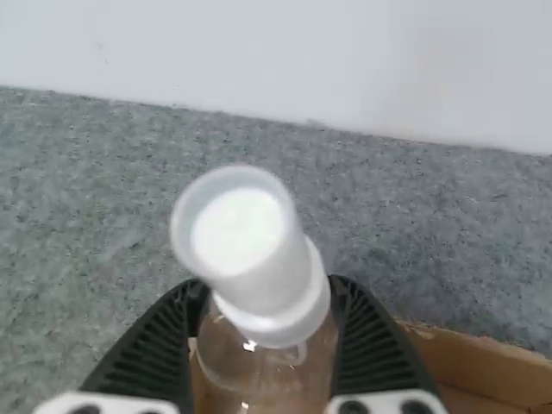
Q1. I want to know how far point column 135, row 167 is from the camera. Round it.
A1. That's 31 centimeters.

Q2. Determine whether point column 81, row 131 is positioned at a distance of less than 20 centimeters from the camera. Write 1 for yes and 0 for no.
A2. 0

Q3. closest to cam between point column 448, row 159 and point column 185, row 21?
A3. Point column 185, row 21 is the nearer one.

